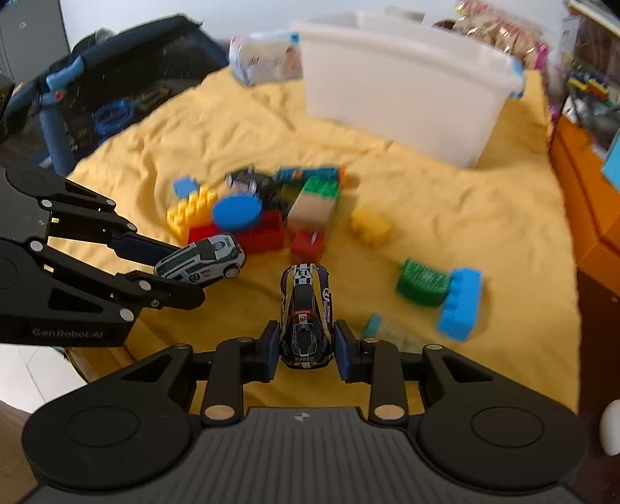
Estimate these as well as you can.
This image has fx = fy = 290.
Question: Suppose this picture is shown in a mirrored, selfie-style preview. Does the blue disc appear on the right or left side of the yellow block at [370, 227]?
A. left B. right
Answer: B. right

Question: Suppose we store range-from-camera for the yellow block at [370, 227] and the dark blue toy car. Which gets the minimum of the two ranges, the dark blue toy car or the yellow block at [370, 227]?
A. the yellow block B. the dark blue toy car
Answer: B. the dark blue toy car

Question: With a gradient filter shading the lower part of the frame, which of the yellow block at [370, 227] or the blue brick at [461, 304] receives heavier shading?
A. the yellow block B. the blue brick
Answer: B. the blue brick

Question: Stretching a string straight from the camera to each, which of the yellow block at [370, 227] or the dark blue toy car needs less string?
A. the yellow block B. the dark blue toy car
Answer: B. the dark blue toy car

